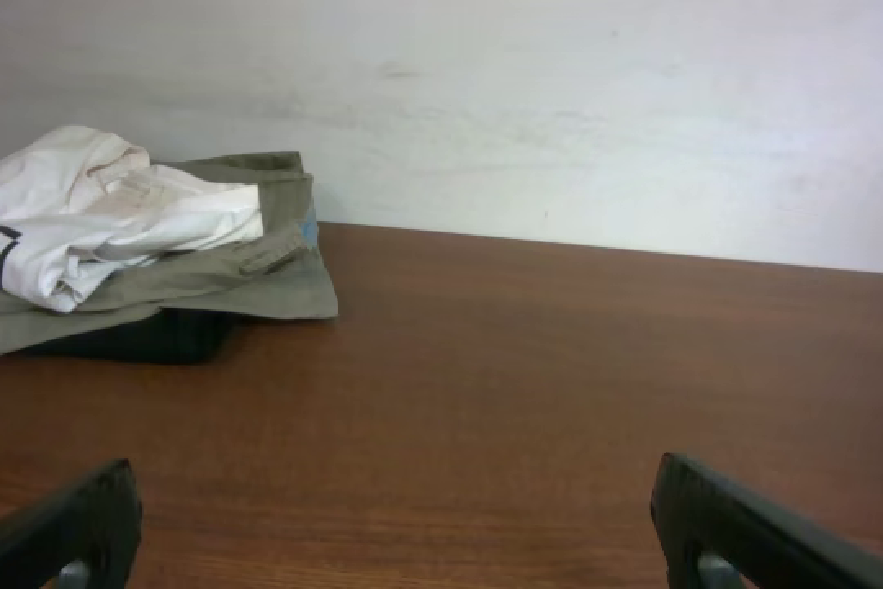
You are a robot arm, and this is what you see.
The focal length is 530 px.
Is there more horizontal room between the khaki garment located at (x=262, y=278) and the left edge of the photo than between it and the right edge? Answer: No
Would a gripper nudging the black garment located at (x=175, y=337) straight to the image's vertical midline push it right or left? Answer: Right
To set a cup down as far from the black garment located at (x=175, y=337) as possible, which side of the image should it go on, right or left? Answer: Right
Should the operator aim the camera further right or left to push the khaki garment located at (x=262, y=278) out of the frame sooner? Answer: Right
